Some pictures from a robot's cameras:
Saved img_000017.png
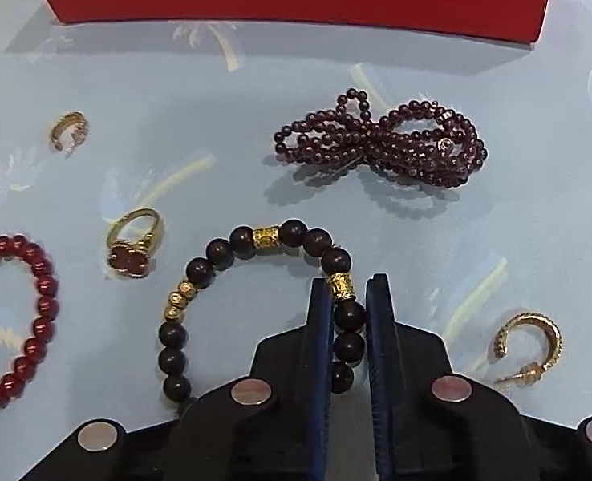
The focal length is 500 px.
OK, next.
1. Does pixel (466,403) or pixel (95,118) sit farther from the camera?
Pixel (95,118)
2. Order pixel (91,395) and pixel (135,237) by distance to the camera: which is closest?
Pixel (91,395)
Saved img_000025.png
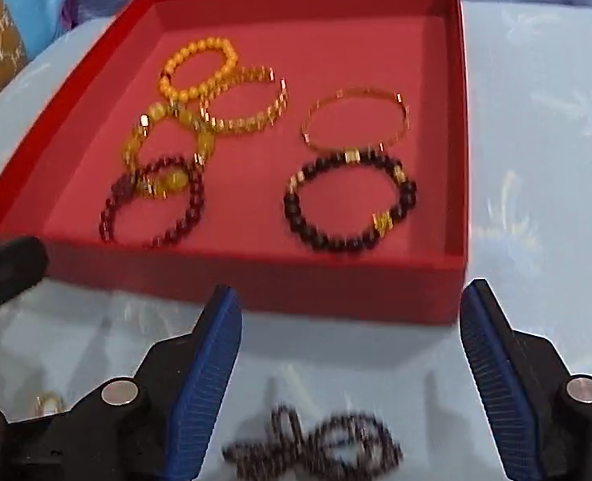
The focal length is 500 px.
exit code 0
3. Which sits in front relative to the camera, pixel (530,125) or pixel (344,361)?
Pixel (344,361)
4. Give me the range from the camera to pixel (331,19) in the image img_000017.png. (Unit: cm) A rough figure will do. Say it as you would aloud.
Eighteen centimetres
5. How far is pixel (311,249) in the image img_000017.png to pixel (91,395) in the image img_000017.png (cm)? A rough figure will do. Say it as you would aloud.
Eight centimetres
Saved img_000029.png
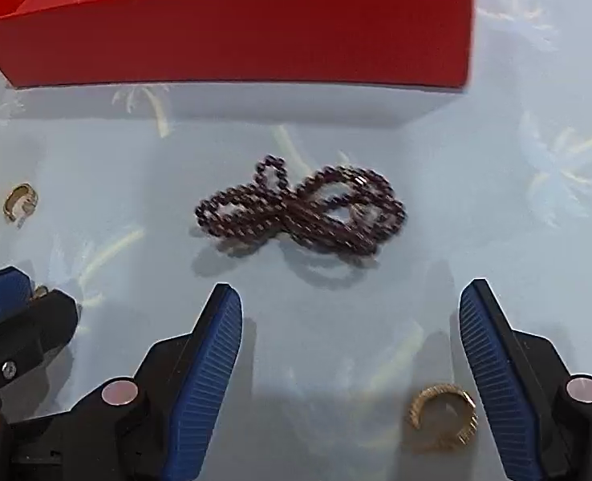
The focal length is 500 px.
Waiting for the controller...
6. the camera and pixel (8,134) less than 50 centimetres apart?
Yes
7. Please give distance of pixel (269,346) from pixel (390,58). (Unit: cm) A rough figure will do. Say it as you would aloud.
Ten centimetres
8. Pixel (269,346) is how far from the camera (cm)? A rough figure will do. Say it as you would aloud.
Fourteen centimetres
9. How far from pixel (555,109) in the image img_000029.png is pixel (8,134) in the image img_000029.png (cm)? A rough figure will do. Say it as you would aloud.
Twenty-five centimetres
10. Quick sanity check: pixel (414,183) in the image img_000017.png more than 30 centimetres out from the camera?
No
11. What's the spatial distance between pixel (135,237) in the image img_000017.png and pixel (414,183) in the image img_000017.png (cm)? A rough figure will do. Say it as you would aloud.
Nine centimetres
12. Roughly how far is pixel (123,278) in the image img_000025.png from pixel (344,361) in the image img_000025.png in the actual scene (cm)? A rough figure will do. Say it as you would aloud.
Ten centimetres
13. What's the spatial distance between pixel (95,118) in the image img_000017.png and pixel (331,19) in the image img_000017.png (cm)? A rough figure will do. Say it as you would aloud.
Ten centimetres
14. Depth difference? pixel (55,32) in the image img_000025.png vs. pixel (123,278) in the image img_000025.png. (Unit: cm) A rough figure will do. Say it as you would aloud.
Twenty-four centimetres
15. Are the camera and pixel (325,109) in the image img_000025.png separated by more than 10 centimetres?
Yes
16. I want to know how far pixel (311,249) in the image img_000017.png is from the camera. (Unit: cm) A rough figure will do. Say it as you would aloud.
Fourteen centimetres
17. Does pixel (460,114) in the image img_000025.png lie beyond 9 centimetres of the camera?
Yes
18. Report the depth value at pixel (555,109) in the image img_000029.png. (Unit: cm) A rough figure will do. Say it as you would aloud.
Sixteen centimetres
